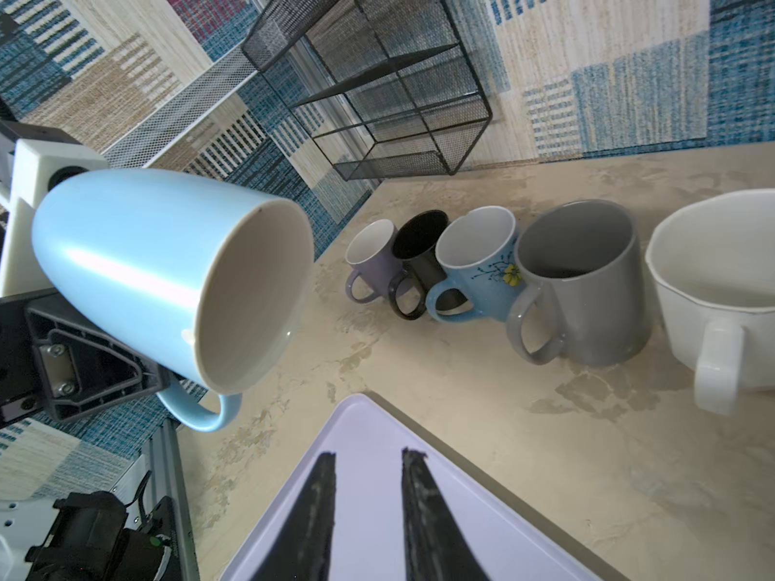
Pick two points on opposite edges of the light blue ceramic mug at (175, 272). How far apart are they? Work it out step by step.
True span: about 8.3 cm
Edges: (108, 335), (263, 192)
Apparent span = sqrt((263 - 108)^2 + (335 - 192)^2) = 211 px
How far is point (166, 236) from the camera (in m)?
0.12
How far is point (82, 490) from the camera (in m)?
0.65
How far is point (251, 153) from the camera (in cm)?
71.6
